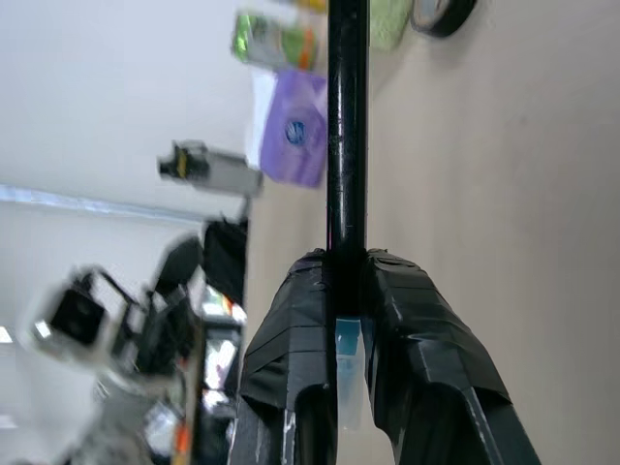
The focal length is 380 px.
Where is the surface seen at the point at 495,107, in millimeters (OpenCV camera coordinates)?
(93, -61, 185)

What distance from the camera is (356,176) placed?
3.66 inches

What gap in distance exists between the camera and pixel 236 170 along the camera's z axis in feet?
2.344

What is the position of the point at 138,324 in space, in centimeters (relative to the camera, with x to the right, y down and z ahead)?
(-12.5, 6.8, 28.5)

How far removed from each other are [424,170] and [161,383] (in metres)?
0.260

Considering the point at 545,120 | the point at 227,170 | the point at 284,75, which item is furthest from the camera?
the point at 227,170

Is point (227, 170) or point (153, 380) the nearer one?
point (153, 380)

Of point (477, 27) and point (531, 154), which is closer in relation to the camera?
point (531, 154)

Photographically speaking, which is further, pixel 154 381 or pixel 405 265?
pixel 154 381

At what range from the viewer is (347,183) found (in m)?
0.093

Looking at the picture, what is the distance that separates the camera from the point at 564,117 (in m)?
0.150

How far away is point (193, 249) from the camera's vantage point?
287 mm

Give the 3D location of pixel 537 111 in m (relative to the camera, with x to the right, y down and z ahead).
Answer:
(0.099, -0.052, 0.162)

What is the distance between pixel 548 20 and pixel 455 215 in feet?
0.309

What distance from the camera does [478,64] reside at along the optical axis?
0.201 meters

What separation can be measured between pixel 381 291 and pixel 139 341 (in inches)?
9.85

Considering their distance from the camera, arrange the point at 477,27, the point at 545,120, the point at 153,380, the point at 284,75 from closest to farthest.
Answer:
the point at 545,120 < the point at 477,27 < the point at 153,380 < the point at 284,75

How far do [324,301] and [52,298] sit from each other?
0.274 metres

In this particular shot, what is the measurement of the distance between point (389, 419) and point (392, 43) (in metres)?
0.282

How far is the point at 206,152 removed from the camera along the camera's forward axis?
722 millimetres

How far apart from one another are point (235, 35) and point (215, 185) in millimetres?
313

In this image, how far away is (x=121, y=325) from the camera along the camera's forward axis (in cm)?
28.9

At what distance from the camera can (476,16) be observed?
0.209 meters
